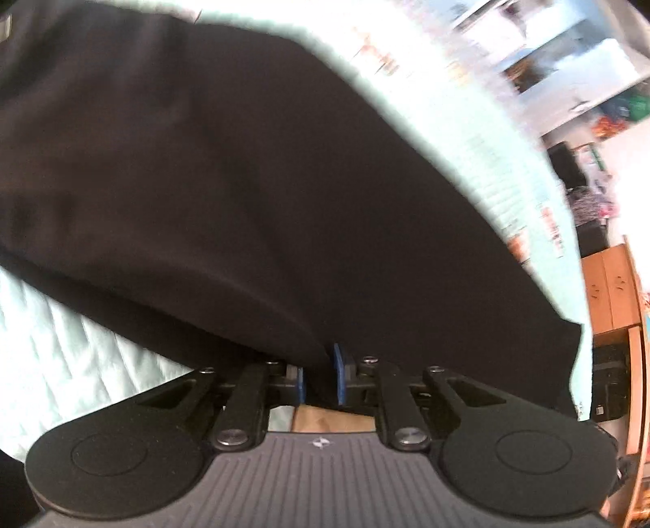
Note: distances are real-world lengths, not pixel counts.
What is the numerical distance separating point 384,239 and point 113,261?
0.535 feet

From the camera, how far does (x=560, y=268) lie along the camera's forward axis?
51.8 centimetres

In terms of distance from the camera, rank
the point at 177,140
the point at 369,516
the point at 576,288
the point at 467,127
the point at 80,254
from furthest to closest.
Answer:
the point at 576,288, the point at 467,127, the point at 177,140, the point at 80,254, the point at 369,516

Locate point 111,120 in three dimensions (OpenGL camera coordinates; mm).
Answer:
(-118, 88, -123)

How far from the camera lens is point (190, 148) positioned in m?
0.15

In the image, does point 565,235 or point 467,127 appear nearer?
point 467,127

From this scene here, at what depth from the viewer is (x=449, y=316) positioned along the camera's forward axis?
0.21 meters

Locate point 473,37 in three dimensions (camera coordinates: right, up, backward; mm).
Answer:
(1127, 1759, -1478)

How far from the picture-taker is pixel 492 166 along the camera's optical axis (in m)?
0.43

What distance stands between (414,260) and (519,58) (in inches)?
189.72

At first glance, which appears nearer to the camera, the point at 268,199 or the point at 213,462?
the point at 213,462

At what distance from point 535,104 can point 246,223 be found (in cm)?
325.6

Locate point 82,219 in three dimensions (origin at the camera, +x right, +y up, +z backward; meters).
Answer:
(-0.118, 0.028, -0.113)

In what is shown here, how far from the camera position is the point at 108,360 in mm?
113

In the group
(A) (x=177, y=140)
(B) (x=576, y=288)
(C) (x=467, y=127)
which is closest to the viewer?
(A) (x=177, y=140)

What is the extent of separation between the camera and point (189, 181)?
0.472ft

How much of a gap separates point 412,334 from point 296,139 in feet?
0.49

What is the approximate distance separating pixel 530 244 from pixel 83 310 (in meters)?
0.57

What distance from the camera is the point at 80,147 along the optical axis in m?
0.11

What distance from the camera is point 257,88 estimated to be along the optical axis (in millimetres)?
168

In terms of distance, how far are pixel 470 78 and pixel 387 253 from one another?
769 millimetres

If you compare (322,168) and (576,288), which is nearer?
(322,168)

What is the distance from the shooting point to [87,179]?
117 millimetres
